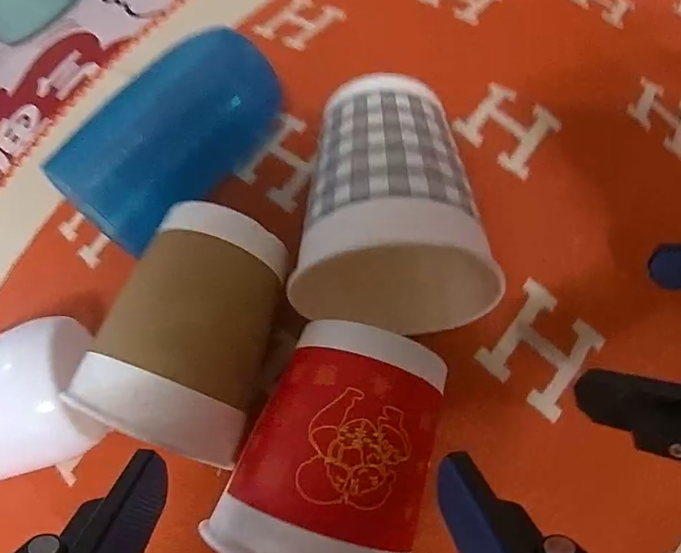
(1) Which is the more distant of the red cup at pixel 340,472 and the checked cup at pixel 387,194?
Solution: The checked cup.
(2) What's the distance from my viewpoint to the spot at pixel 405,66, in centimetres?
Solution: Roughly 24.5 centimetres.
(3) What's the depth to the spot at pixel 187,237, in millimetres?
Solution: Roughly 158 millimetres.
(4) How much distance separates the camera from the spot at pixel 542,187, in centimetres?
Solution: Roughly 21.0 centimetres.
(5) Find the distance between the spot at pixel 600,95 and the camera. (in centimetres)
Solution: Roughly 22.7 centimetres.
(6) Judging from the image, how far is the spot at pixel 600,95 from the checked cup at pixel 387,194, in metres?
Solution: Roughly 0.190 metres.
